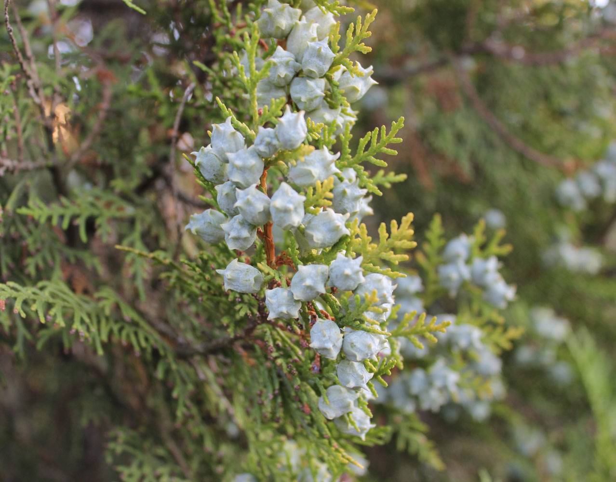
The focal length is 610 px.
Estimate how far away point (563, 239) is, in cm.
44.0
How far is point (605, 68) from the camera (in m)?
0.414
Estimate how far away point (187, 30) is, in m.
0.263
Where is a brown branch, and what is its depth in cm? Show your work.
Pixel: (173, 165)
Edge pixels: (174, 257), (192, 82)
Size in pixels = √((192 − 174)² + (257 − 82)²) = 176 px
Actual size ≈ 6.7 cm
Distance = focal length × actual size / size in pixels = 610 × 6.7 / 176 = 23.2 cm
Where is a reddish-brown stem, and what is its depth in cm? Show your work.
Pixel: (268, 229)
Edge pixels: (263, 170), (271, 266)
Size in pixels = √((271 − 263)² + (266 − 170)²) = 96 px
Actual size ≈ 3.0 cm
Distance = focal length × actual size / size in pixels = 610 × 3.0 / 96 = 19.1 cm
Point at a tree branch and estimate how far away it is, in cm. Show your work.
Pixel: (496, 123)
Edge pixels: (452, 59), (559, 167)
Size in pixels = √((559 − 452)² + (167 − 59)²) = 152 px
Actual size ≈ 9.9 cm
Distance = focal length × actual size / size in pixels = 610 × 9.9 / 152 = 39.7 cm
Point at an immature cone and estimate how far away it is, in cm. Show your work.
Pixel: (314, 167)
Edge pixels: (289, 180), (339, 155)
Size in pixels = √((339 − 289)² + (180 − 155)²) = 56 px
Actual size ≈ 1.6 cm
Distance = focal length × actual size / size in pixels = 610 × 1.6 / 56 = 17.4 cm
